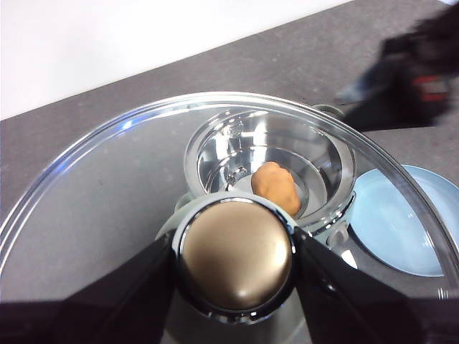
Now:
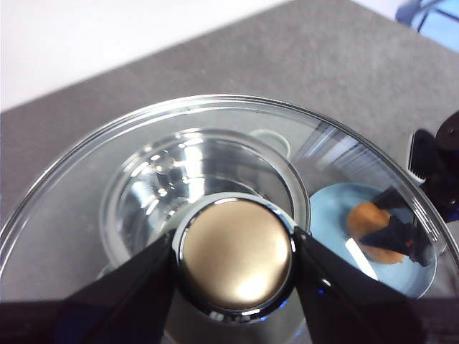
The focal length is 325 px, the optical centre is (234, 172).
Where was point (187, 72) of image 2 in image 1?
[260, 60]
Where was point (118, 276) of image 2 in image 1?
on the gripper
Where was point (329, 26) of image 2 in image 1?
[403, 22]
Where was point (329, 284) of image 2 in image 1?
on the gripper
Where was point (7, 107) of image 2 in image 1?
[111, 81]
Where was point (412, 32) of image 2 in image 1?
out of view
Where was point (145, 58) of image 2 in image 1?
[224, 46]
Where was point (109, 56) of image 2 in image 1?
[194, 43]
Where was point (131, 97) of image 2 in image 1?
[210, 78]
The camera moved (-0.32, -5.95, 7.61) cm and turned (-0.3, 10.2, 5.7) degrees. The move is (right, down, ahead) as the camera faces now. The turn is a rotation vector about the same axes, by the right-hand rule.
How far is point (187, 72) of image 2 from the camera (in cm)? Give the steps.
Match in image 1: (260, 60)
Lens distortion: small
Corrected for the turn = (260, 60) rotated by (0.3, -10.2, -5.7) degrees = (191, 58)
Disparity in y = 58 - 72 = -14 px
Pixels from centre = 58 - 172 = -114 px
Depth = (focal length * move down - pixels from centre * move ahead) / disparity = (325 * (-5.95) - (-114) * 7.61) / (-14) = (-1933.75 - (-867.54)) / (-14) = -1066.21 / (-14) = 76.2 cm
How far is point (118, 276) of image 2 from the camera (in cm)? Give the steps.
Match in image 1: it moves with the camera, so can't triangulate
Estimated depth ≈ 9.0 cm
